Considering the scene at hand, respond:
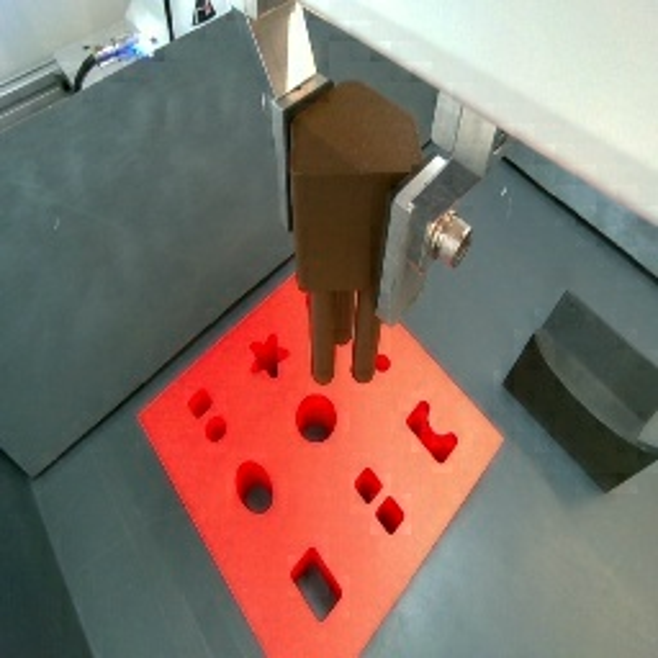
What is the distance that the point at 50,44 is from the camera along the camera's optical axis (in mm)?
622

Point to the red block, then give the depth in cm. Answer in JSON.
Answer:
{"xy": [284, 528], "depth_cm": 31.5}

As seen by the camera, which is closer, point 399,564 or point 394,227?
point 394,227

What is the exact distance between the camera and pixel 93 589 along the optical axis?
1.110 feet

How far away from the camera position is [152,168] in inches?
15.74

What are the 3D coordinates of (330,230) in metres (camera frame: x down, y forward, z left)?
(-0.025, 0.129, -0.003)

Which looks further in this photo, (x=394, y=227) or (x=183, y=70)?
(x=183, y=70)

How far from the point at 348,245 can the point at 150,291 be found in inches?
13.12

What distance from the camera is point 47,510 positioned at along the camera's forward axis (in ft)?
1.198

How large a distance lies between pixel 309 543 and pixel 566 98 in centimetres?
29.3

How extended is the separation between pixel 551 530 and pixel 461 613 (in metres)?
0.105

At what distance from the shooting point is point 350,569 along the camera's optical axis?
0.303 metres

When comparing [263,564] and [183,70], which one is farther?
[183,70]

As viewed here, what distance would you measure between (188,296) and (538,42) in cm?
40.7

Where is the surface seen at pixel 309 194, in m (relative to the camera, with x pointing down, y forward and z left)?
(-0.031, 0.122, 0.004)

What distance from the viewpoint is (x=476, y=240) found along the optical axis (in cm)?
51.2

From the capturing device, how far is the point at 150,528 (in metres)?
0.360

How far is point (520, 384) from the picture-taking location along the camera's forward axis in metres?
0.404
